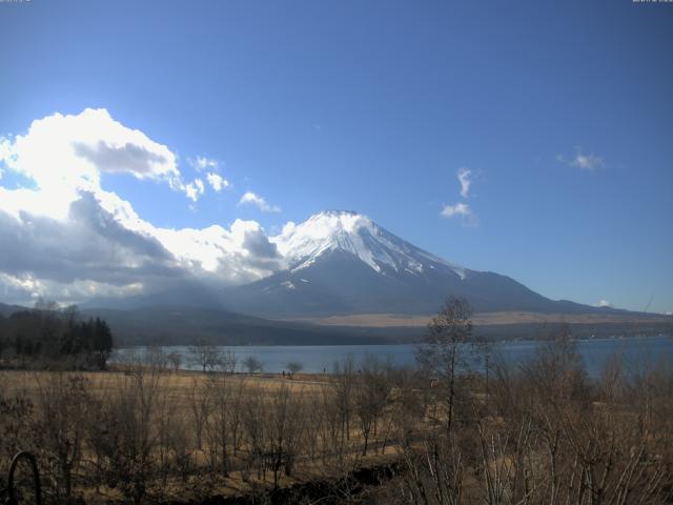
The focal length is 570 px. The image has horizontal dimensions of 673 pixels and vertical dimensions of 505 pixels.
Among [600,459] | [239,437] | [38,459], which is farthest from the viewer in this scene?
[239,437]

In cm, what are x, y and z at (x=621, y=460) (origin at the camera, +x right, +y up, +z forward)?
(302, -219, 603)

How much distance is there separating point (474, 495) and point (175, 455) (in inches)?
572

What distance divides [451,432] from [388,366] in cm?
3016

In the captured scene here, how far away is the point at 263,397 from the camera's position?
985 inches

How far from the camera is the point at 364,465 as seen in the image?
81.9 ft

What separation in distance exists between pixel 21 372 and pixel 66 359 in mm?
4761

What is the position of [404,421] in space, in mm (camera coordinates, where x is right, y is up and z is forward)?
(2851, -7094, 24000)

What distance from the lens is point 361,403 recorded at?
3033 centimetres

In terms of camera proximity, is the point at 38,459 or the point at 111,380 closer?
the point at 38,459

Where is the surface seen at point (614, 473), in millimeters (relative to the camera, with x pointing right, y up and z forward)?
(2883, -2294, 5918)

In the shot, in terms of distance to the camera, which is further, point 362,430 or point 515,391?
point 362,430

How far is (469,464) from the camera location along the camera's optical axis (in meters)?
15.2

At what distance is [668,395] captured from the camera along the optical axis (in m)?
13.1

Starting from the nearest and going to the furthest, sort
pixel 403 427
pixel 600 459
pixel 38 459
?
1. pixel 600 459
2. pixel 38 459
3. pixel 403 427

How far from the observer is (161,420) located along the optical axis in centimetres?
1955

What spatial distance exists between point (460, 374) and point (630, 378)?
17.5m

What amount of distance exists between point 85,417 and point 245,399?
8.74 m

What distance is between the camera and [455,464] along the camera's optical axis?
6.32 m

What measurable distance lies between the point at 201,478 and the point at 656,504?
17.0 meters

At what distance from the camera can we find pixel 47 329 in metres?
78.2

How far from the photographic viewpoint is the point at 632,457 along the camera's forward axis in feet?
17.5

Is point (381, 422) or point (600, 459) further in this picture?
point (381, 422)
